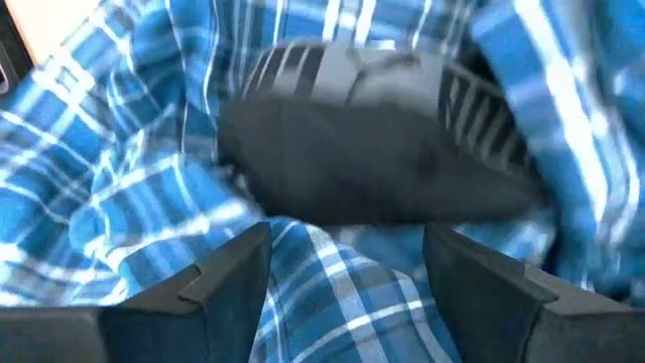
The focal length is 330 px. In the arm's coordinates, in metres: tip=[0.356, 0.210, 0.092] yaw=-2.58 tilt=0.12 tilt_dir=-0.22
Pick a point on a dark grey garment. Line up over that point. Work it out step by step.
Dark grey garment: at (373, 160)
Where the gripper would land: (353, 219)
Gap right in the image ~ 0.007 m
Gap up in the image ~ 0.024 m
Image right, in the arm's axes = (cos(yaw), sin(yaw)) = (cos(-2.58), sin(-2.58)) = (-0.846, -0.533)
Image up, in the arm's axes = (-sin(yaw), cos(yaw)) = (0.533, -0.846)
Move = gap right * image right + gap up * image up = 0.007 * (-0.846, -0.533) + 0.024 * (0.533, -0.846) = (0.007, -0.024) m
Target = tip + move = (0.356, 0.210) + (0.007, -0.024) = (0.363, 0.186) m
Length of the move = sqrt(0.007**2 + (-0.024)**2) = 0.025 m
Lined up to begin with (within 0.02 m)? 0.025 >= 0.02, so no
